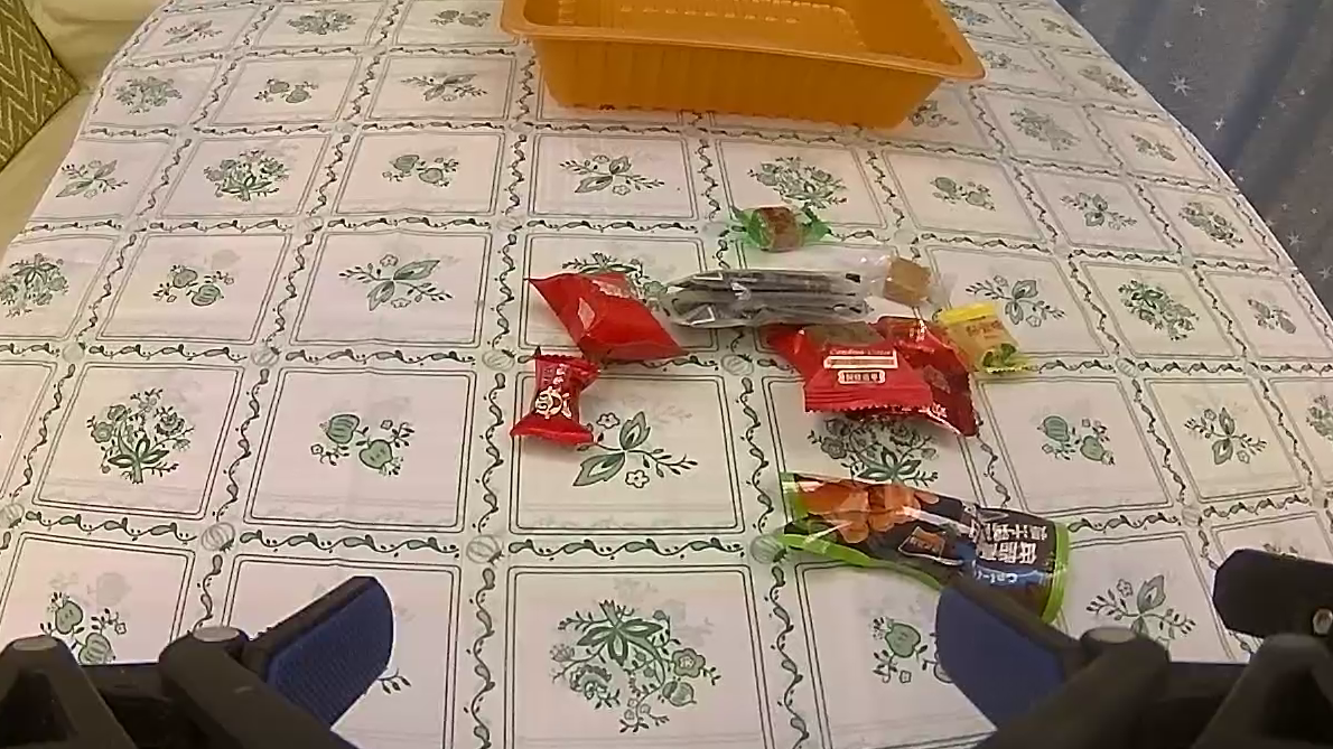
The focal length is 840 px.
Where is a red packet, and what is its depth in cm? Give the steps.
Position in the image: (597, 308)
Edges: (573, 340), (635, 292)
Size in the image = √((635 - 573)² + (340 - 292)²) = 78 px
Actual size ≈ 3.1 cm
Distance from the camera = focal length × actual size / size in the image = 840 × 3.1 / 78 = 33.4 cm
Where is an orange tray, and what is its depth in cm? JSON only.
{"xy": [646, 5], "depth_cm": 55.8}
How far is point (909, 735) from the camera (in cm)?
25.6
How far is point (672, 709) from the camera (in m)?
0.257
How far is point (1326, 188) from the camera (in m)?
1.004
